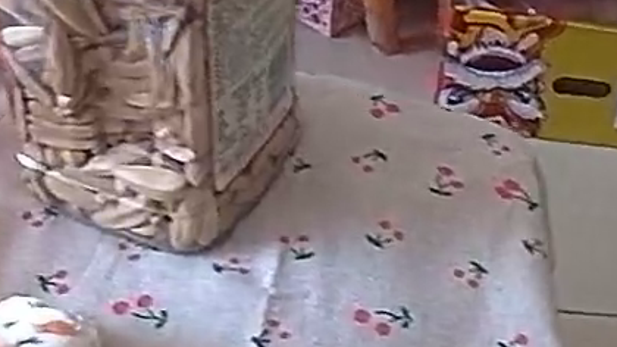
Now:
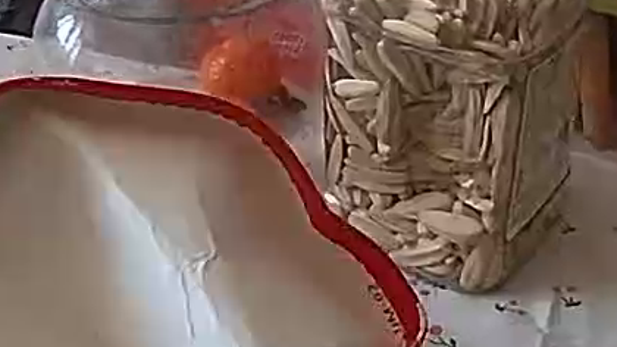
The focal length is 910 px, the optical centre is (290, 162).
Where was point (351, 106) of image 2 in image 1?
[22, 56]
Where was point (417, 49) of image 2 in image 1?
out of view
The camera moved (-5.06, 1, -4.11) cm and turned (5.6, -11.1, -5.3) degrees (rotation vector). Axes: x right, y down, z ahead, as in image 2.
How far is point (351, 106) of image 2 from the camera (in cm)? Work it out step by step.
In image 1: (22, 56)
Lens distortion: too large to triangulate
Depth by eye: about 33.8 cm
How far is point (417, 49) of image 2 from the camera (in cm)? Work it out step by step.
In image 1: out of view, so can't triangulate
Depth by eye: about 30.2 cm
